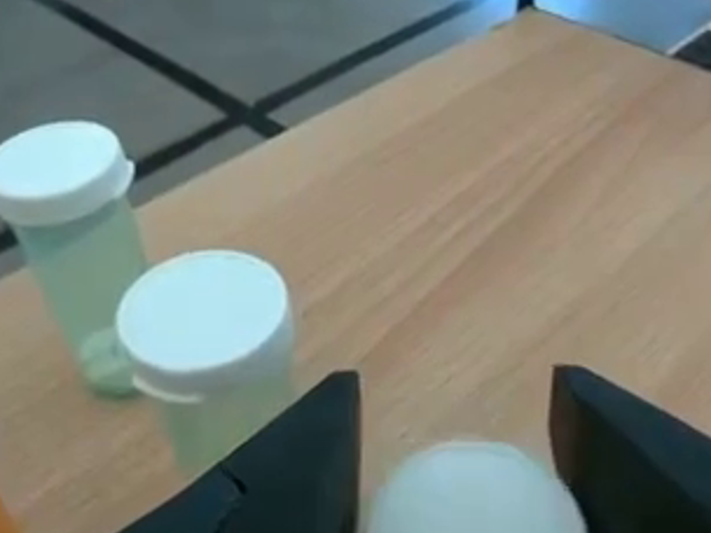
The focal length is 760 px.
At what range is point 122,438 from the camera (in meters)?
0.17

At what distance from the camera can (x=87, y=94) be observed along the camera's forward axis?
2.20 m

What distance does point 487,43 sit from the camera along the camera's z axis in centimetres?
30.7

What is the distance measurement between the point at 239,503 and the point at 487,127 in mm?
212

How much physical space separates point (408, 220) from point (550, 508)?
0.486 feet

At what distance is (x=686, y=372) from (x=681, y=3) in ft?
8.85

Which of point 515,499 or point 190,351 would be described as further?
point 190,351

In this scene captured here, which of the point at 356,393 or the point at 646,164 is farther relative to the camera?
the point at 646,164

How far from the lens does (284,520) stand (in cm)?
6.4

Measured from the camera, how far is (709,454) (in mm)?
75

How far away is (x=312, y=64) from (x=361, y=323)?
7.155ft

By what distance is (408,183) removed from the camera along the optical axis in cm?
23.9

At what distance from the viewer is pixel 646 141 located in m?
0.25

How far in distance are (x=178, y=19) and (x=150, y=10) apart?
0.464ft

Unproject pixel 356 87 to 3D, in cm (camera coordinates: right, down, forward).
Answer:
(0.6, -51.0, 216.5)

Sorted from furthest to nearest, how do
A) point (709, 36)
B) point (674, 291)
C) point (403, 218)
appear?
1. point (709, 36)
2. point (403, 218)
3. point (674, 291)

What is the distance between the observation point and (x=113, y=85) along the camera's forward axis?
222.9 centimetres

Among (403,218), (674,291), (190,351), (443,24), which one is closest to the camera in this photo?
(190,351)

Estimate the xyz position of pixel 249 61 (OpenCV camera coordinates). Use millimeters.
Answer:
(-319, -619, 2309)

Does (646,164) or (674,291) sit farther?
(646,164)

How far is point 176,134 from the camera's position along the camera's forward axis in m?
2.03

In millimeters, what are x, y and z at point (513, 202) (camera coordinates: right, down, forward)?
(48, -20, 229)

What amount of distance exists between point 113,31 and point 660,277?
2565mm
